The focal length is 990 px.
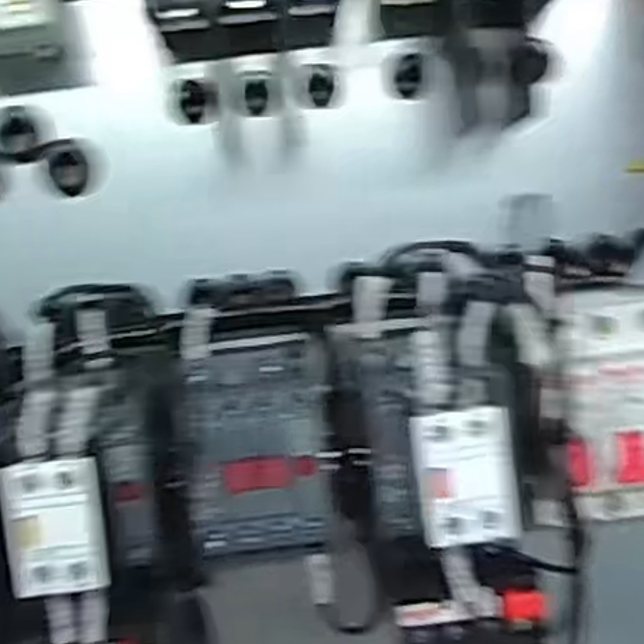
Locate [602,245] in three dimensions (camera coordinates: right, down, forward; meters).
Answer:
(0.110, -0.030, 0.397)

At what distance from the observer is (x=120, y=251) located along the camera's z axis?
0.393 meters

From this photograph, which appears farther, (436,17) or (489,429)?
(436,17)

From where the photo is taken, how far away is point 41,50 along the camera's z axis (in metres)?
0.393

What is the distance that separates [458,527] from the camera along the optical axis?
28.6cm

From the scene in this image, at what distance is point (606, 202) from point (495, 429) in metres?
0.157

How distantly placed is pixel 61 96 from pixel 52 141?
0.060 feet

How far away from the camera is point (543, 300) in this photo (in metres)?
0.360

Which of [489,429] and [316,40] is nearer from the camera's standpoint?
[489,429]

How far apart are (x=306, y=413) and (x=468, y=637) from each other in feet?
0.289

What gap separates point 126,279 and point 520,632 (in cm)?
19.9

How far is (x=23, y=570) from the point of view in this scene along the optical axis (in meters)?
0.281

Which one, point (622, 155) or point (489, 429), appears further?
point (622, 155)

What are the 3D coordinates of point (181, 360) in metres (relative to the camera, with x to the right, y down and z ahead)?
(-0.050, 0.014, 0.349)

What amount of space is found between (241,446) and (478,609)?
90mm

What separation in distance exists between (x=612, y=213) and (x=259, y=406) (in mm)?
175

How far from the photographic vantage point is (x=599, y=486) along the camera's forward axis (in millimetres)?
334

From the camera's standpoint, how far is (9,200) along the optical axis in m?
0.391

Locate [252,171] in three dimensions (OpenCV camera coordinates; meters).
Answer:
(-0.028, -0.059, 0.395)

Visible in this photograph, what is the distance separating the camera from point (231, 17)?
0.364 meters

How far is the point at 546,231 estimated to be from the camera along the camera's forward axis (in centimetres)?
40.8
